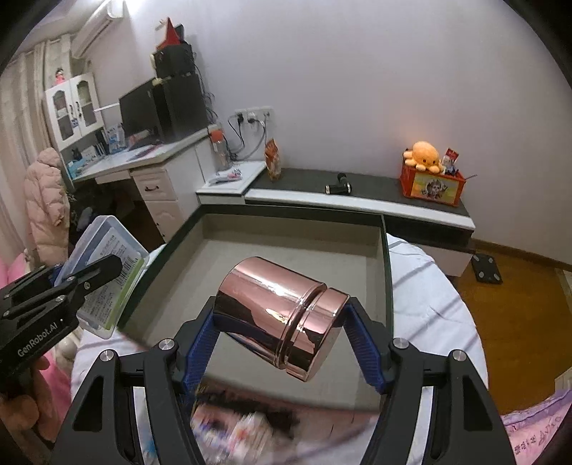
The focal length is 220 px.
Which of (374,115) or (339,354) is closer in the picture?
(339,354)

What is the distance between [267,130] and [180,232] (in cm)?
110.9

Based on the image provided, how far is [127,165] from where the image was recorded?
958 millimetres

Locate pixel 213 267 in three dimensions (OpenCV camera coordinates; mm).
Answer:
(-99, 32, 310)

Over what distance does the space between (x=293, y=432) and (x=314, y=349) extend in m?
0.14

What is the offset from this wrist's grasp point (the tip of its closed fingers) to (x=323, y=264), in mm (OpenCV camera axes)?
(54, -11, 164)

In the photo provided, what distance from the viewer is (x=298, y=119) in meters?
1.09

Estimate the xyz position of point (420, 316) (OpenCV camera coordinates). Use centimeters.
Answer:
(16.4, 8.3, 21.3)

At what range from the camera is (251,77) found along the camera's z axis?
0.97m

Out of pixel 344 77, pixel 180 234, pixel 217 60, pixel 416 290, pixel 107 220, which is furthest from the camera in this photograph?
pixel 217 60

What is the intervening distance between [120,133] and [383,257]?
90.09 inches

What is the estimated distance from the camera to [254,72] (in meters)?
0.95

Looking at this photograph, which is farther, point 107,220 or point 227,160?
point 227,160

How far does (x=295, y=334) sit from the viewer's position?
0.08 metres

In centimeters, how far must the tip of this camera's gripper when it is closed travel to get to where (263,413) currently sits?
11.3

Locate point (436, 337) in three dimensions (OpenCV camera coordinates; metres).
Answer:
(0.175, 0.104, 0.189)

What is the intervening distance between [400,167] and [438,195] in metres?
0.29

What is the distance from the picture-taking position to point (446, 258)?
35.61 inches

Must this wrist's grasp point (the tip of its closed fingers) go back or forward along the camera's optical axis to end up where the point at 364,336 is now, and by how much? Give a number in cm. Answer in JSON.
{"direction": "back", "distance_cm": 4.9}

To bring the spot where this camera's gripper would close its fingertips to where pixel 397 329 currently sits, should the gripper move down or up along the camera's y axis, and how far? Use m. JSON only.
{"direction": "down", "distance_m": 0.057}

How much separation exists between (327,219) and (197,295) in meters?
0.20

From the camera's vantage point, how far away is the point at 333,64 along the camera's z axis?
2.673 feet

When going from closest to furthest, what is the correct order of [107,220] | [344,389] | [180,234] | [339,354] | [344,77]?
1. [107,220]
2. [344,389]
3. [339,354]
4. [180,234]
5. [344,77]

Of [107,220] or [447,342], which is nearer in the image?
[107,220]

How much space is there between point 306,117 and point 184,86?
715mm

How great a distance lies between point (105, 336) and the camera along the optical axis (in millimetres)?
119

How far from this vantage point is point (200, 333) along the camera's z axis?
0.08 meters
